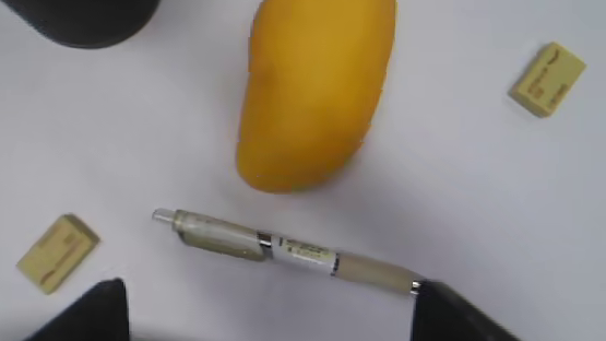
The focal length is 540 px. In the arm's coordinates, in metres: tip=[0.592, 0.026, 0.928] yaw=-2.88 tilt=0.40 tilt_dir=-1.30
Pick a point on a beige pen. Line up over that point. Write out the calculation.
Beige pen: at (284, 249)
Going straight down, the gripper lands at: (263, 249)
Gap right in the picture ≈ 0.010 m
Gap up in the picture ≈ 0.000 m
Picture right, in the arm's axes = (cos(yaw), sin(yaw)) = (cos(-2.88), sin(-2.88)) = (-0.966, -0.259)
Picture up, in the arm's axes = (-sin(yaw), cos(yaw)) = (0.259, -0.966)
Move = gap right × picture right + gap up × picture up = 0.010 × (-0.966, -0.259) + 0.000 × (0.259, -0.966) = (-0.010, -0.003) m
Target = tip + move = (0.592, 0.026) + (-0.010, -0.003) = (0.582, 0.023) m
Length of the move = √((-0.010)² + (-0.003)²) = 0.010 m
Lined up before the move (within 0.02 m)? 0.010 < 0.02, so yes
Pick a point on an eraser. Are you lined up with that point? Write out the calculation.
Eraser: at (58, 251)
Going straight down, the gripper lands at: (263, 249)
Gap right in the picture ≈ -0.096 m
Gap up in the picture ≈ 0.000 m
Picture right, in the arm's axes = (cos(yaw), sin(yaw)) = (cos(-2.88), sin(-2.88)) = (-0.966, -0.259)
Picture up, in the arm's axes = (-sin(yaw), cos(yaw)) = (0.259, -0.966)
Move = gap right × picture right + gap up × picture up = -0.096 × (-0.966, -0.259) + 0.000 × (0.259, -0.966) = (0.093, 0.025) m
Target = tip + move = (0.592, 0.026) + (0.093, 0.025) = (0.685, 0.051) m
Length of the move = √(0.093² + 0.025²) = 0.096 m
Lined up (within 0.02 m)? 0.096 ≥ 0.02, so no
